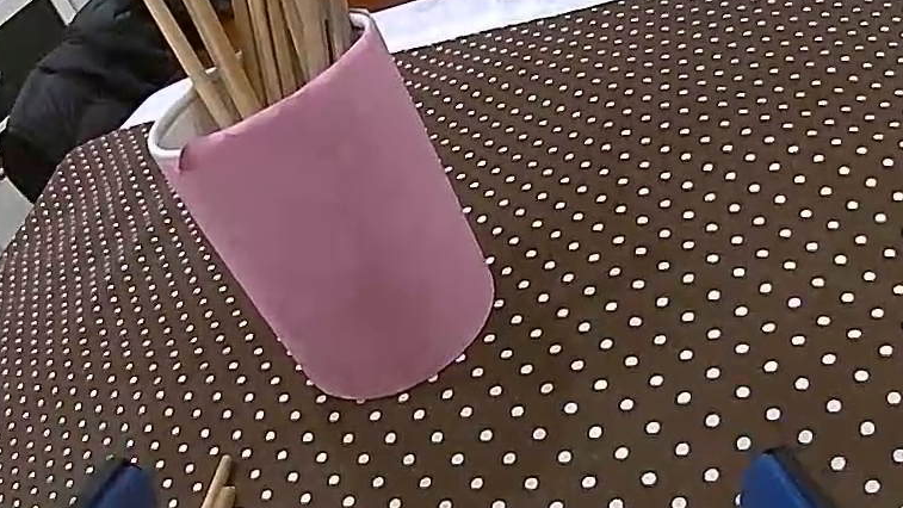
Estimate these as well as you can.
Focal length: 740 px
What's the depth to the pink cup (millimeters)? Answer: 208
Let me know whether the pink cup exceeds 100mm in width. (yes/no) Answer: No.
